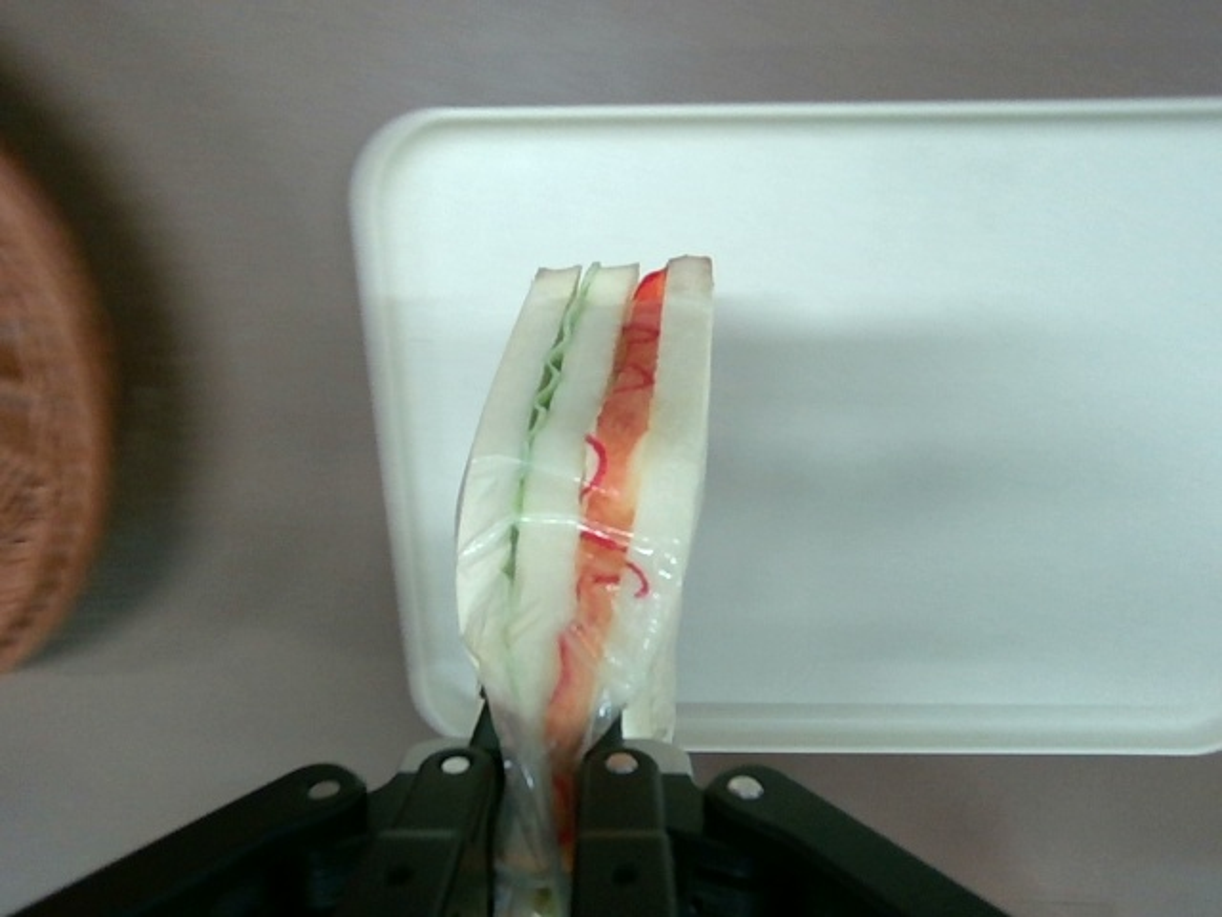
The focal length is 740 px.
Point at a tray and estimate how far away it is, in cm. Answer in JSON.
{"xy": [919, 421], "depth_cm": 29.5}
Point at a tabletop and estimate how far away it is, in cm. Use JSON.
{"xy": [210, 247], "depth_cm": 28.0}
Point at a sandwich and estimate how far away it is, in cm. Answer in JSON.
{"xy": [585, 553], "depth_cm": 12.7}
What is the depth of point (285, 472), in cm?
31.0
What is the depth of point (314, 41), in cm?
25.6
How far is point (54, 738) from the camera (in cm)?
36.1
